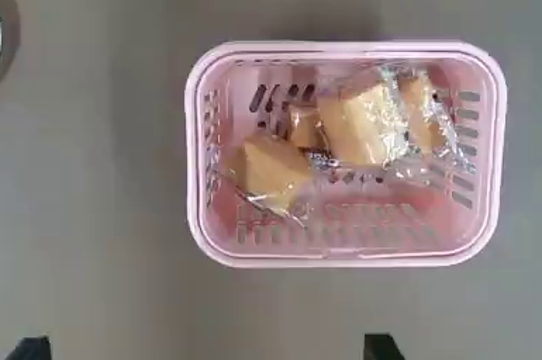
Operator: What lateral offset separates the basket at <341, 153> from the gripper's fingertips? (in cm)
Robot: right: 10.7 cm
Operator: How far away along the pointing direction is the basket at <341, 153> from the gripper fingertips? (in cm)
Robot: 39.9 cm
Operator: Find the gripper-frame vertical offset from the pointing axis to the basket at <341, 153>. (in cm)
Robot: up: 0.3 cm
